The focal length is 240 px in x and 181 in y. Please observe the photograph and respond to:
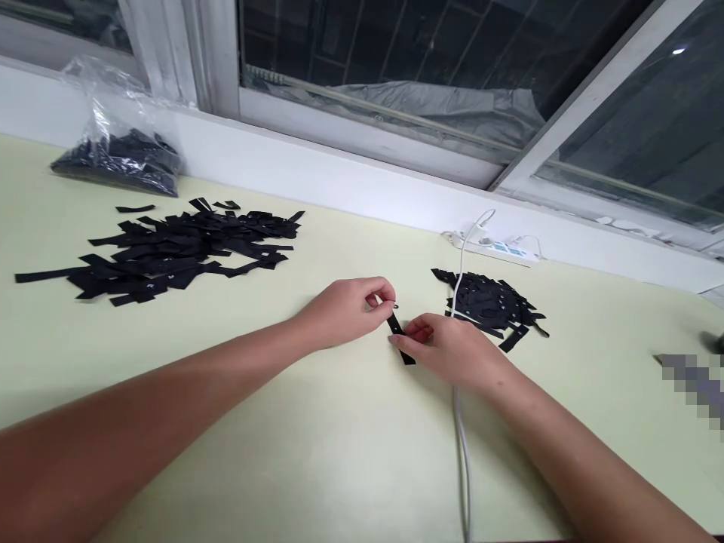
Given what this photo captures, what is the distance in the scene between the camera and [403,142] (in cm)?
56.2

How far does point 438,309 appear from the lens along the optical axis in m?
0.38

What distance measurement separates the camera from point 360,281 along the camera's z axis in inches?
10.30

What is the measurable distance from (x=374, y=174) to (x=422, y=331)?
43.3 cm

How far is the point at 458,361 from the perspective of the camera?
0.23m

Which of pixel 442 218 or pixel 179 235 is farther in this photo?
pixel 442 218

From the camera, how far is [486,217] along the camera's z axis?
1.766 ft

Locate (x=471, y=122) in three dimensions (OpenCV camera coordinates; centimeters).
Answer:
(30.1, -54.4, 65.0)

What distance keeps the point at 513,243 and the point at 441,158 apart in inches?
13.33

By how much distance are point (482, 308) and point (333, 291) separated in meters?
0.27

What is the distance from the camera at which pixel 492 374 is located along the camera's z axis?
0.21m

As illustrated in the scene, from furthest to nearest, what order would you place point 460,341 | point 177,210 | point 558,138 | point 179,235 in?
point 558,138 → point 177,210 → point 179,235 → point 460,341

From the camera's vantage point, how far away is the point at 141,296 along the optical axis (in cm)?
26.8

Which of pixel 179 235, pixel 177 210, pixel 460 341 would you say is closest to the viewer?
pixel 460 341

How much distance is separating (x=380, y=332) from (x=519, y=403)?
6.33 inches

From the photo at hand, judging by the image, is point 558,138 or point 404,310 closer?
point 404,310

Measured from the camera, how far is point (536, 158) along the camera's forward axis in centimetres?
53.2

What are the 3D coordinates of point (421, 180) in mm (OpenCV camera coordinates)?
(134, -272, 535)

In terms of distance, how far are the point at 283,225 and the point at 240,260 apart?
0.449 ft

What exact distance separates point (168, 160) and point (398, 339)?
0.57 meters

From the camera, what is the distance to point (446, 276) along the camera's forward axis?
455 millimetres

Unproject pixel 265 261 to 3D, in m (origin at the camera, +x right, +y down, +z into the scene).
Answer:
(-0.143, -0.020, 0.359)
